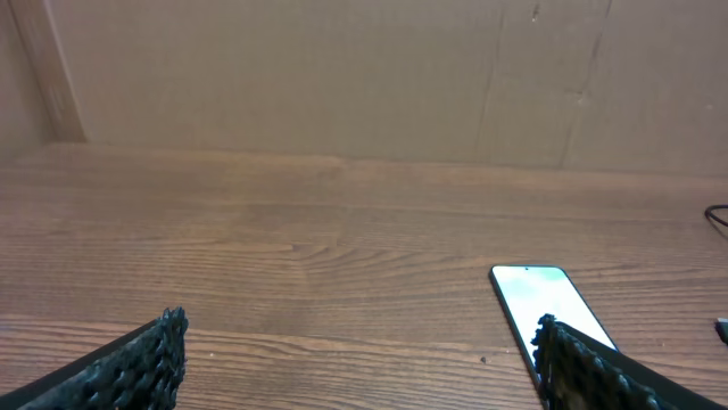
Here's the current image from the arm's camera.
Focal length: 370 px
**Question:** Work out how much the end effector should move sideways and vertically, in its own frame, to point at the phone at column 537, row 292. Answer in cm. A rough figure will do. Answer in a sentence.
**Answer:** Aligning the claw with the phone at column 537, row 292 in gripper coordinates takes 16 cm to the right and 15 cm down.

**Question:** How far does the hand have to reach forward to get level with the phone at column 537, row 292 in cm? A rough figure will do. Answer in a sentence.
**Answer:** The remaining forward travel before the fingers are even with the phone is 20 cm.

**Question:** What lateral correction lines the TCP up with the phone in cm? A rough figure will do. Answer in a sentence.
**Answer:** The left/right displacement of the phone relative to the tool tip is 16 cm to the right.

